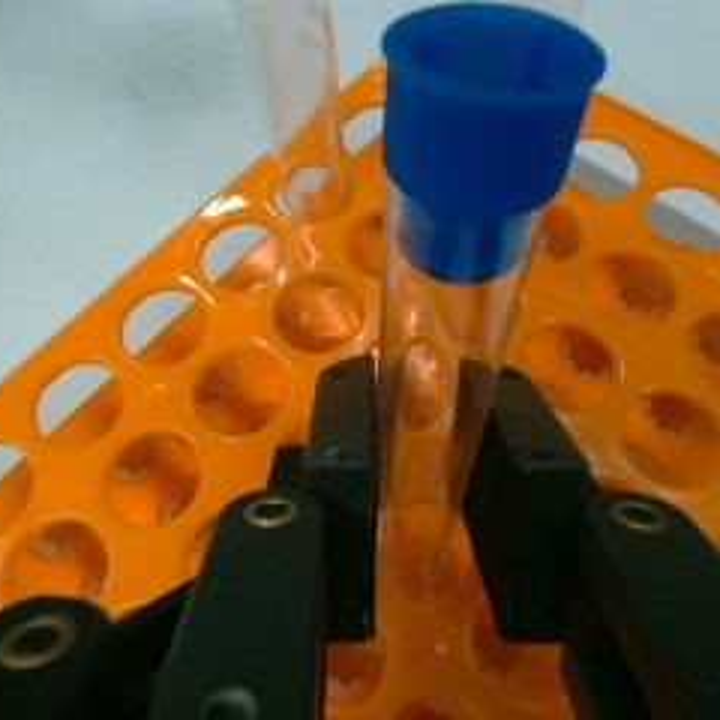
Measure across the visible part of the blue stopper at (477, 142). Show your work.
True size ≈ 1.3 cm
Edges: (385, 142), (574, 142)
Apparent size = 574 − 385 = 189 px
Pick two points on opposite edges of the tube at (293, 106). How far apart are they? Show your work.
True size ≈ 1.4 cm
Edges: (261, 113), (337, 97)
Apparent size = √((337 − 261)² + (113 − 97)²) = 78 px
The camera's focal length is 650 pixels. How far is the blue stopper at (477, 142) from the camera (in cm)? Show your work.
Distance = focal length × true size / apparent size = 650 × 1.3 / 189 = 4.5 cm
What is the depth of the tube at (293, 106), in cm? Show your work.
Distance = focal length × true size / apparent size = 650 × 1.4 / 78 = 11.7 cm
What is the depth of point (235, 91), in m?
0.23
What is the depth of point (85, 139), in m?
0.22
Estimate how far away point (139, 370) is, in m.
0.13
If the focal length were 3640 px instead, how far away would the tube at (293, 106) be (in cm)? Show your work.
Distance = focal length × true size / apparent size = 3640 × 1.4 / 78 = 65.3 cm
